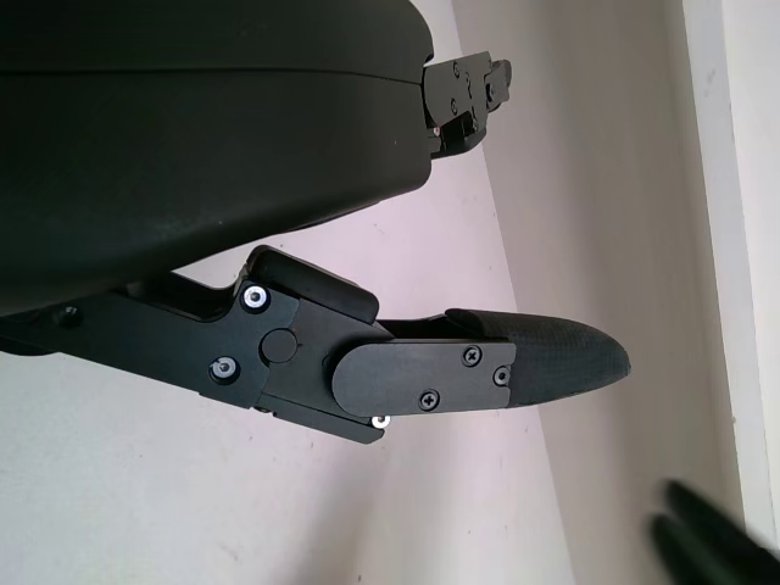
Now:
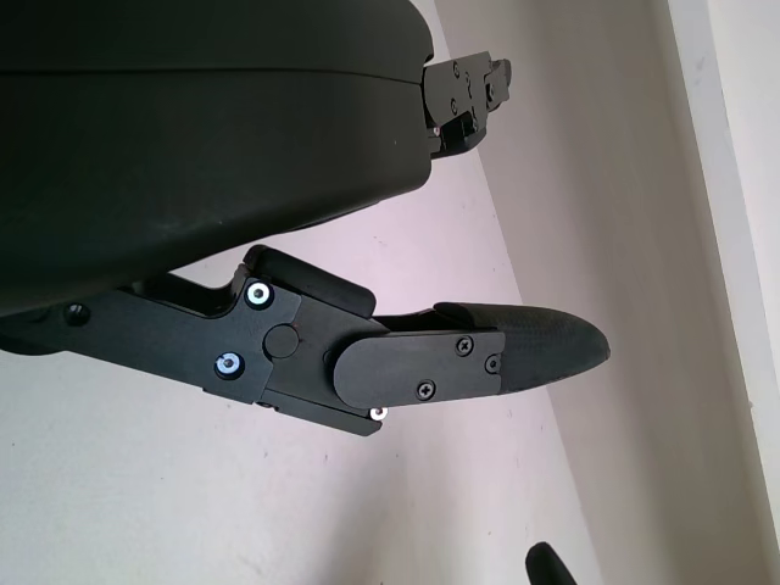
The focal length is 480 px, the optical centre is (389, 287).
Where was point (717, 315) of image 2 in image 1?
[707, 328]
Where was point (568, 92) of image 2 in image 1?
[576, 94]
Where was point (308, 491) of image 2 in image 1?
[292, 479]
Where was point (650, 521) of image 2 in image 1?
[625, 528]
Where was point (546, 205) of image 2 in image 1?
[546, 207]
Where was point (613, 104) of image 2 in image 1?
[620, 109]
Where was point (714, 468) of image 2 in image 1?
[693, 479]
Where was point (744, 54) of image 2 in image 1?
[754, 68]
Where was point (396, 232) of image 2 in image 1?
[396, 221]
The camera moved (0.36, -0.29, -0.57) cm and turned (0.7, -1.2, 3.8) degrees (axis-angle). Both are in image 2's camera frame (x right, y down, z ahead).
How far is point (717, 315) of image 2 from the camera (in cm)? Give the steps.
Same point in image 1: (707, 328)
Lens distortion: small
With the camera's turn undone = (707, 328) rotated by (-0.7, 1.2, -3.8) degrees = (724, 313)
Disparity in x = 724 - 717 = 7 px, too small to triangulate
Depth by eye ~ 51.7 cm
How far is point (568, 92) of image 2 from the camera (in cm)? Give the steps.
Same point in image 1: (576, 94)
Lens distortion: small
With the camera's turn undone = (576, 94) rotated by (-0.7, 1.2, -3.8) degrees = (574, 87)
Disparity in x = 574 - 568 = 6 px, too small to triangulate
Depth by eye ~ 50.5 cm
